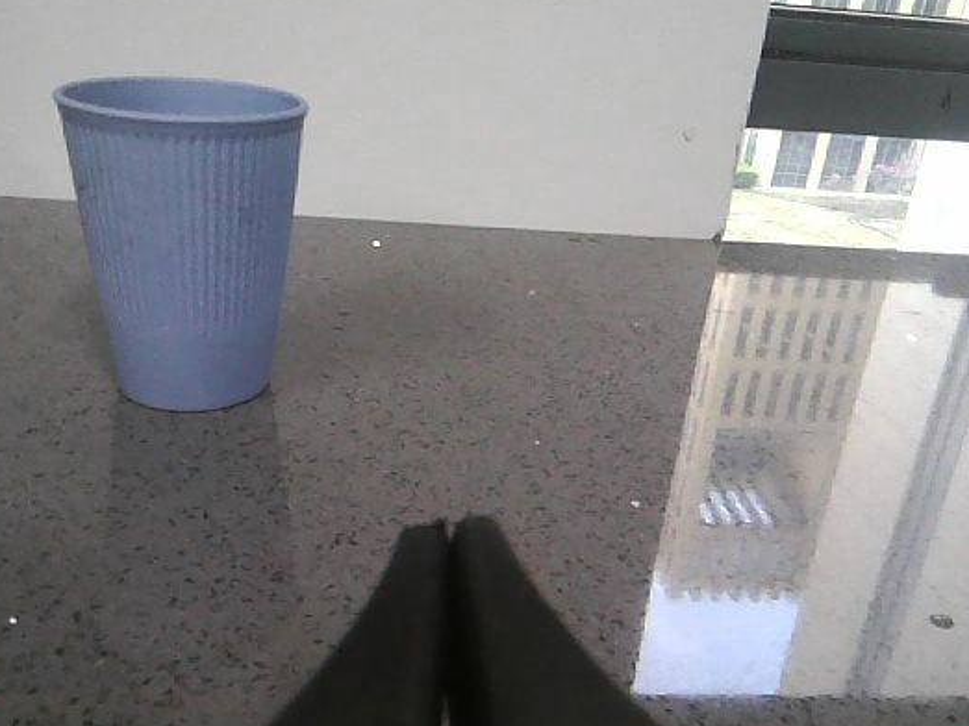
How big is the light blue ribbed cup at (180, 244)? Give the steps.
Physical span ≈ 12.7 cm
Edges: (180, 78), (180, 410)
Span in pixels = 410 − 78 = 332 px
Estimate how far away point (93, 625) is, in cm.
22.7
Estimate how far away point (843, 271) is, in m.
0.556
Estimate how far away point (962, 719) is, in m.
0.224
